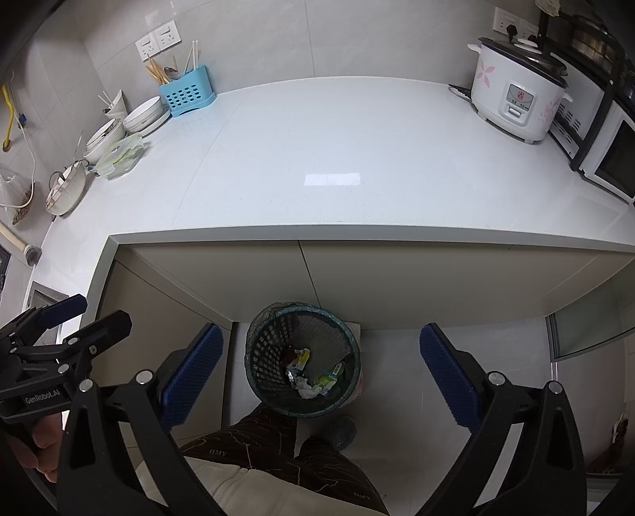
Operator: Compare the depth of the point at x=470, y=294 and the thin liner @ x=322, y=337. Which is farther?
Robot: I think the thin liner @ x=322, y=337.
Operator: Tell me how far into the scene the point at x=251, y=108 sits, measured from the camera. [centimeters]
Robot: 51.3 centimeters.
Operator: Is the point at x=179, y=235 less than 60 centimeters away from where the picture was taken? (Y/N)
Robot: Y
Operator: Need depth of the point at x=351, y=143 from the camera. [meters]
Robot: Maybe 0.397 meters.
